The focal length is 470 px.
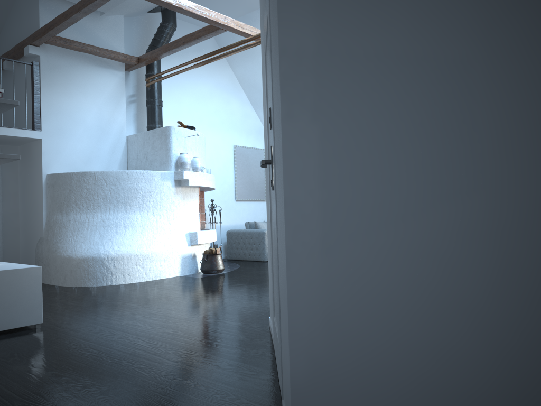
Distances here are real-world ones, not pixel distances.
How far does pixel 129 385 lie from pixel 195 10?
4947 mm

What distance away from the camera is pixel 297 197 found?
154 centimetres

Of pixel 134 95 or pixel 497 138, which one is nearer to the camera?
pixel 497 138

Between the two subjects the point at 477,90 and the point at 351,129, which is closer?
the point at 477,90

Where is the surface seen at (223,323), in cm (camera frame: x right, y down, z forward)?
(-39, 98, 382)

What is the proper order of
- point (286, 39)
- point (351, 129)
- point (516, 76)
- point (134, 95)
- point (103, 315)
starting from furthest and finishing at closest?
point (134, 95) > point (103, 315) > point (286, 39) > point (351, 129) > point (516, 76)

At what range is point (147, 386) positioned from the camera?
7.95ft

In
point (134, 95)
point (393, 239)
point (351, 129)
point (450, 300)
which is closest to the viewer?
point (450, 300)

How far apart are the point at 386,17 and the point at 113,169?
709 cm

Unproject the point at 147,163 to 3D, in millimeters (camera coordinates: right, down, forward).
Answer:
(-2001, -647, 7601)

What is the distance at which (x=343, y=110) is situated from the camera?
1.43 meters

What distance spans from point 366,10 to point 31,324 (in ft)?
12.0

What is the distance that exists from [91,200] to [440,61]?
6269 millimetres

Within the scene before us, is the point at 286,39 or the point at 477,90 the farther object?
the point at 286,39

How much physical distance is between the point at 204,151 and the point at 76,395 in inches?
238

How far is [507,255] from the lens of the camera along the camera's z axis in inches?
44.0

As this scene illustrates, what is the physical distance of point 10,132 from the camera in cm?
661

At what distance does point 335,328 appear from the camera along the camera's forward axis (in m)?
1.45

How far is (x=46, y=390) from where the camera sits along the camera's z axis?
242 cm

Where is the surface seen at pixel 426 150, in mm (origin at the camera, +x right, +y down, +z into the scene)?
(416, -141, 1252)

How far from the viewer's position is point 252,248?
9036mm

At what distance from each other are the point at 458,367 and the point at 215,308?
136 inches

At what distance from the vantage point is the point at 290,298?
1564 millimetres
